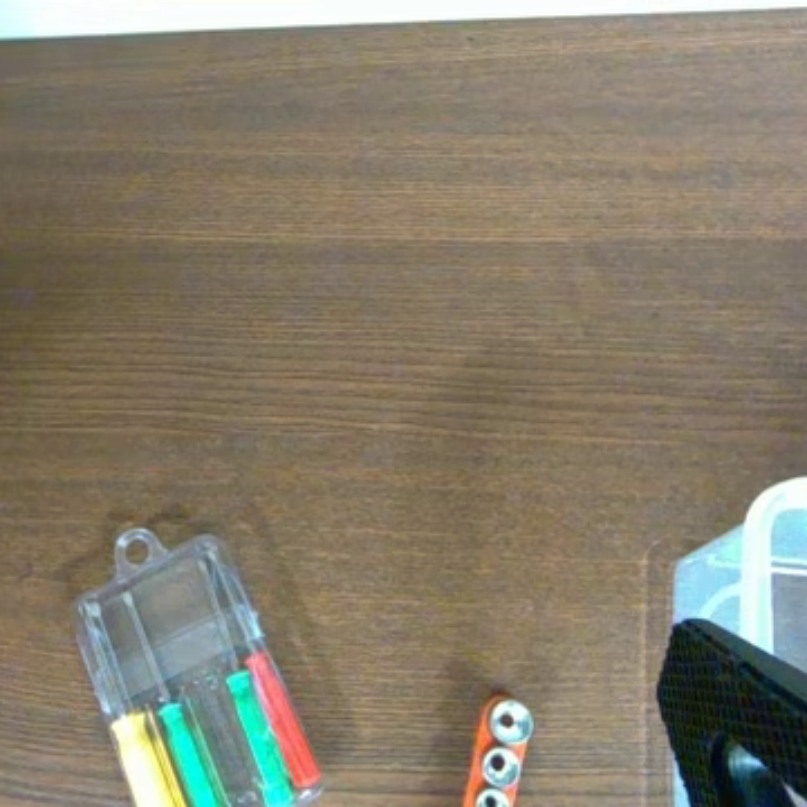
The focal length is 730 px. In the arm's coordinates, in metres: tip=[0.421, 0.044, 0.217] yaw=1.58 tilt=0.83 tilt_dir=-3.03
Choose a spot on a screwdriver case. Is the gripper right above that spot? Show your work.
Screwdriver case: pixel (209, 738)
Spot straight below the gripper: (376, 677)
Gap right in the image ≈ -0.068 m
Gap up in the image ≈ -0.024 m
Image right, in the arm's axes = (cos(yaw), sin(yaw)) = (cos(1.58), sin(1.58)) = (-0.009, 1.000)
Image up, in the arm's axes = (-sin(yaw), cos(yaw)) = (-1.000, -0.009)
Move = gap right × image right + gap up × image up = -0.068 × (-0.009, 1.000) + (-0.024) × (-1.000, -0.009) = (0.025, -0.068) m
Goal = tip + move = (0.421, 0.044) + (0.025, -0.068) = (0.446, -0.024) m
Length of the move = √(0.025² + (-0.068)²) = 0.072 m
Lined up (within 0.02 m)? 0.072 ≥ 0.02, so no
